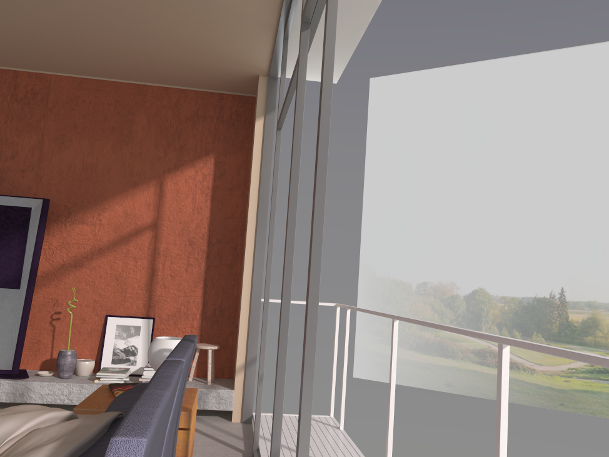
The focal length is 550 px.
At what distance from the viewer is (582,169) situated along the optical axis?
19129 mm

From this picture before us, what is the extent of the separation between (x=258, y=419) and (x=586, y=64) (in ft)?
65.5

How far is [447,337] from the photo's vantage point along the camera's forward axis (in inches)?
821

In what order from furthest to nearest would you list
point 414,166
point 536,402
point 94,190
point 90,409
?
point 414,166
point 536,402
point 94,190
point 90,409

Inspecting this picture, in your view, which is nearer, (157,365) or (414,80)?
(157,365)

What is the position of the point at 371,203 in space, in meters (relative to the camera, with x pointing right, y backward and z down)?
(2.82, -23.23, -1.05)

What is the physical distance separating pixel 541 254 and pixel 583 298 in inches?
77.4

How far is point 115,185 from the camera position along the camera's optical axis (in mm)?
5480

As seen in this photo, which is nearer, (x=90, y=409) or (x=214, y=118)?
(x=90, y=409)

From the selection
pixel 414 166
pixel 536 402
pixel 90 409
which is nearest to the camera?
pixel 90 409

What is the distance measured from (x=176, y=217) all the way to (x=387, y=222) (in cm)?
1783

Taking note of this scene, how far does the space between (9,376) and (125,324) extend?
105cm

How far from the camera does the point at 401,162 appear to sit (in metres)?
22.7

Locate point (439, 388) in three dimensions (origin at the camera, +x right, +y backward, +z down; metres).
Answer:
(5.05, -20.79, 6.00)

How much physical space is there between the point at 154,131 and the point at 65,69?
1012 mm

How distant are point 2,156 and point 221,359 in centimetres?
288

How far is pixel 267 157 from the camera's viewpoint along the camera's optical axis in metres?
5.10

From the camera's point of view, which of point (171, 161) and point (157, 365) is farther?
point (171, 161)

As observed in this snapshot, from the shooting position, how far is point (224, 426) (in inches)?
185

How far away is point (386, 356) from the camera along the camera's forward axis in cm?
2205

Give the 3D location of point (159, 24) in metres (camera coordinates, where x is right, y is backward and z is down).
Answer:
(-1.12, -4.28, -1.58)

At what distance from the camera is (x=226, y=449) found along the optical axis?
13.3 feet

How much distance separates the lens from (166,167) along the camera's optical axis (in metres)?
5.56
